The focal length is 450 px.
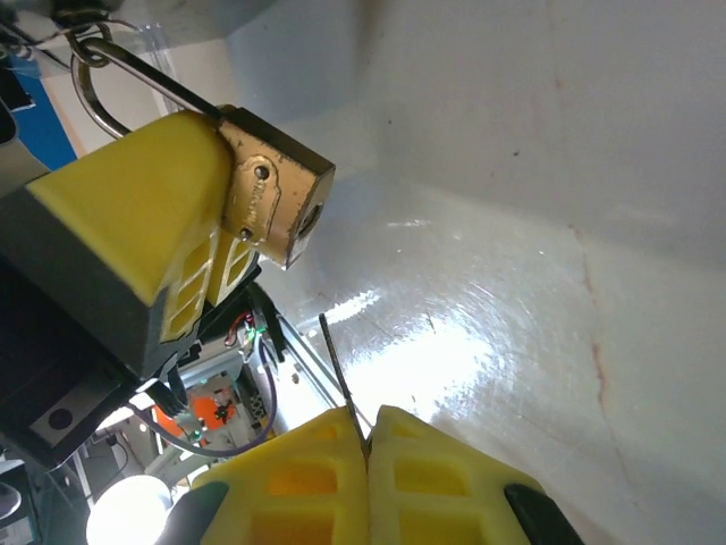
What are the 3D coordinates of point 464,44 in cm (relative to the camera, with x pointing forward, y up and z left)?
(8.4, 4.3, -2.0)

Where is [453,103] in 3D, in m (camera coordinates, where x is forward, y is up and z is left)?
(0.093, 0.035, -0.019)

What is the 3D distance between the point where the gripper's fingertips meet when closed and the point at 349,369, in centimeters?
15.9

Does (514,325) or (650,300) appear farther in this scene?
(514,325)

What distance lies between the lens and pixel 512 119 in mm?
81

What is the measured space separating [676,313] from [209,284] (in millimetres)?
105

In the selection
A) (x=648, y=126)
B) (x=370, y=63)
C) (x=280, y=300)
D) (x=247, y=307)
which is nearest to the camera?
(x=648, y=126)

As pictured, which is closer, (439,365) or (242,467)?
(242,467)

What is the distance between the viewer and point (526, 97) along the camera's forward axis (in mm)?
76

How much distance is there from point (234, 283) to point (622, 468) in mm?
109

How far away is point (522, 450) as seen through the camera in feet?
0.398

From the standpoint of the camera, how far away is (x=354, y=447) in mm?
74

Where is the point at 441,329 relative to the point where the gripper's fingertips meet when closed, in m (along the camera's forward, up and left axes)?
(0.042, 0.016, -0.023)

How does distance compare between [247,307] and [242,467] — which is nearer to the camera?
[242,467]

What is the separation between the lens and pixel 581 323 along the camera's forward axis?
0.278ft

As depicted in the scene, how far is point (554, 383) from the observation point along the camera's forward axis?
9.9cm

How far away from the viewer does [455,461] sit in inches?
2.79

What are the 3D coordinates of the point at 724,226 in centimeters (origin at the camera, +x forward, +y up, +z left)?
(5.7, 0.6, -4.7)

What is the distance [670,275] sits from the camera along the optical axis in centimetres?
6.5

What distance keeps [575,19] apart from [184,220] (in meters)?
0.079

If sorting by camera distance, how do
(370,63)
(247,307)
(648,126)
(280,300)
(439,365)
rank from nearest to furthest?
1. (648,126)
2. (370,63)
3. (439,365)
4. (280,300)
5. (247,307)

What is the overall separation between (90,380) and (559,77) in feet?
0.475

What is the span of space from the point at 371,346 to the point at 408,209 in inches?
3.61

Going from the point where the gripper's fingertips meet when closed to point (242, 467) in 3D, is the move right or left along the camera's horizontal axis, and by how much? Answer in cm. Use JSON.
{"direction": "left", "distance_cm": 2.0}

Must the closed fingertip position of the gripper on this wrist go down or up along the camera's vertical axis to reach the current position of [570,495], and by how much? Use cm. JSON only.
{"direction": "down", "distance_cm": 2.2}

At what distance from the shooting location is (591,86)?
0.065m

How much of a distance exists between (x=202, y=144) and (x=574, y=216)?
77mm
